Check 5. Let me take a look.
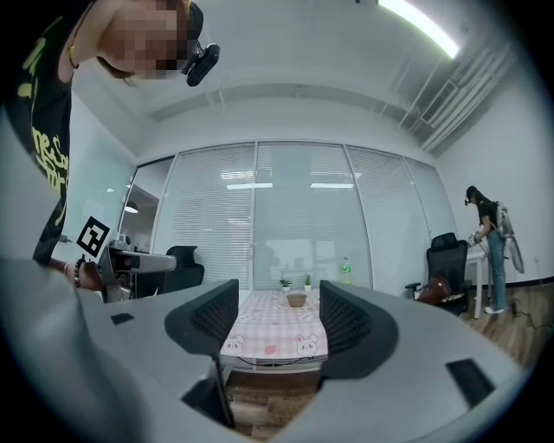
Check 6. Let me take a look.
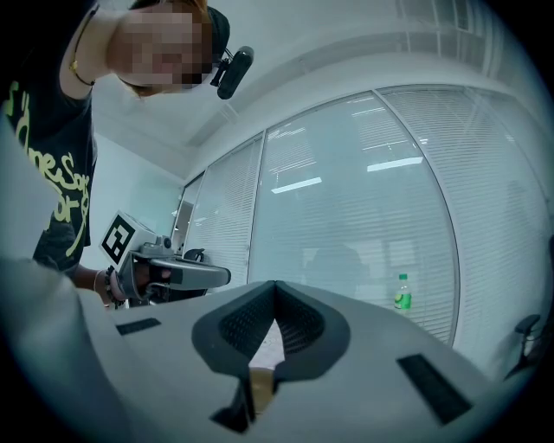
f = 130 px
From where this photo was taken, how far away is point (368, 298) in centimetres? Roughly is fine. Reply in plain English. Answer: 44 cm from the camera.
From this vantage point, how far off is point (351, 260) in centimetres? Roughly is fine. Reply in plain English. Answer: Close to 53 cm.
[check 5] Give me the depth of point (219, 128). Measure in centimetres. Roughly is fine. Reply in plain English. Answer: It's roughly 151 cm from the lens.
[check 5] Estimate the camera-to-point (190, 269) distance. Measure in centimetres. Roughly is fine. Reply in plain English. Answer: Roughly 87 cm from the viewpoint.
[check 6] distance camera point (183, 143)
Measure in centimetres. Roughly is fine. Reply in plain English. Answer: I'd say 230 cm.
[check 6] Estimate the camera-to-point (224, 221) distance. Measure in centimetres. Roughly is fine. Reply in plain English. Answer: Depth: 110 cm.
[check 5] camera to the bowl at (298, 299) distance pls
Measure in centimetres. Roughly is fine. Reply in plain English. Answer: That's 63 cm.
